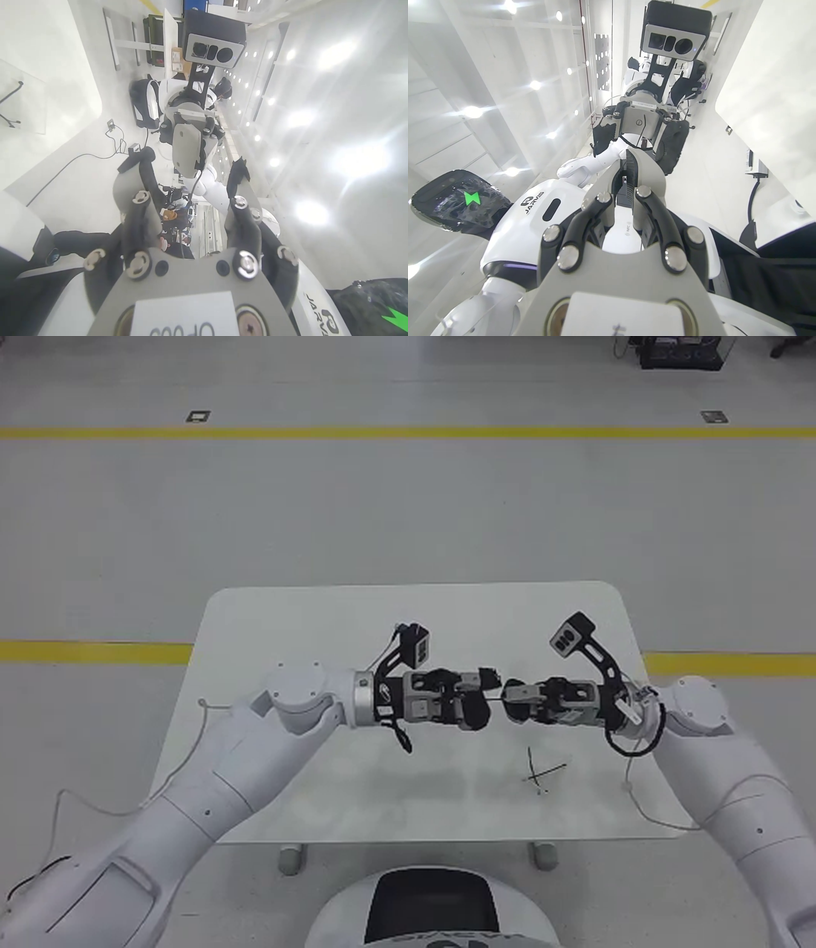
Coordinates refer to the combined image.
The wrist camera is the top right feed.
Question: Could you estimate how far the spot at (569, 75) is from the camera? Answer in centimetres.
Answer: Around 582.8 centimetres

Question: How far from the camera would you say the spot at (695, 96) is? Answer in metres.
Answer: Around 2.560 metres

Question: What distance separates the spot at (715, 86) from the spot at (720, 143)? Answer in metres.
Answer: Around 0.904 metres

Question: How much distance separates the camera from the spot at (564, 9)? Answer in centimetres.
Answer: Around 513.2 centimetres

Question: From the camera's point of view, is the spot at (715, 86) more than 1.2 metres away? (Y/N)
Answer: Y

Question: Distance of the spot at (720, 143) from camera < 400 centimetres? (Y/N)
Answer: Y

